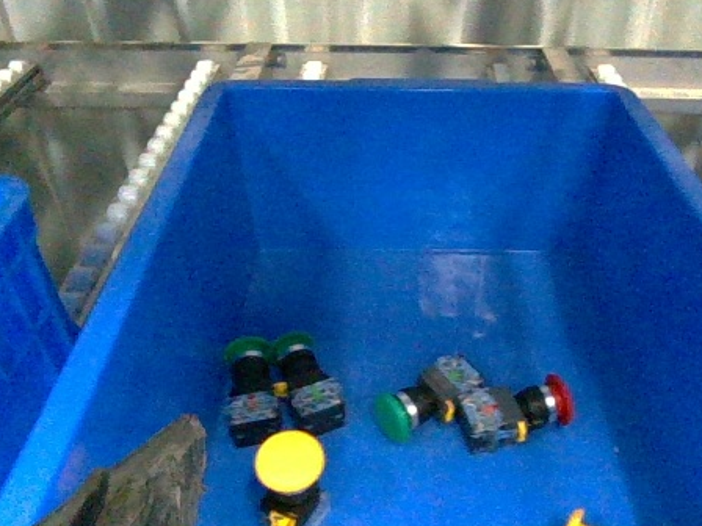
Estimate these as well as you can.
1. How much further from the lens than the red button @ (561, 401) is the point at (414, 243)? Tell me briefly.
Around 19.9 cm deeper.
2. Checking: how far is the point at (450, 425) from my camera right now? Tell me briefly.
45.8 cm.
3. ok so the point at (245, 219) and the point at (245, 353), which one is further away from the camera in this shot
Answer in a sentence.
The point at (245, 219) sits farther back.
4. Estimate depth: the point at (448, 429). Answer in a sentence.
The camera is 45.6 cm from the point at (448, 429).
